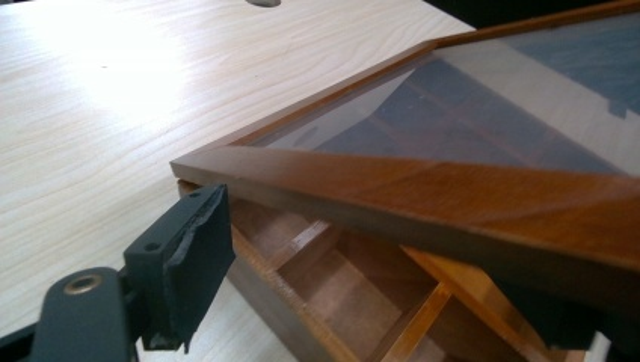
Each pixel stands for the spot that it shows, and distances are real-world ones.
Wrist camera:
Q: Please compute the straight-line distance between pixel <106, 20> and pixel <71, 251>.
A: about 26 centimetres
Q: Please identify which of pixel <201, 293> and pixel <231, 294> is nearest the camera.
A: pixel <201, 293>
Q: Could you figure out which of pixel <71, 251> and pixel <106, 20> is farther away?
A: pixel <106, 20>
